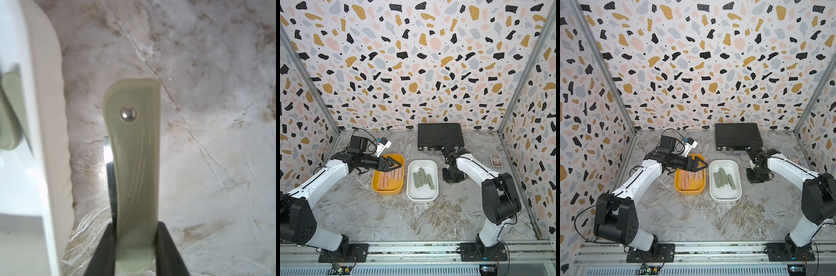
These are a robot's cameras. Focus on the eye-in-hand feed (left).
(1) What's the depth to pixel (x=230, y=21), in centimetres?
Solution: Its depth is about 13.0 cm.
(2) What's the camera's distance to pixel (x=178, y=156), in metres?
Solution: Its depth is about 0.166 m.
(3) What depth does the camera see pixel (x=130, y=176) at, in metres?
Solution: Maybe 0.071 m.
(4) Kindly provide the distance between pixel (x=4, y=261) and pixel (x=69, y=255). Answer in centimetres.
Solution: Roughly 6.7 cm.
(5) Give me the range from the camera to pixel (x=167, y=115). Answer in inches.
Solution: Maybe 6.0 in.
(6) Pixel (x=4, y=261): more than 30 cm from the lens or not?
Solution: No.
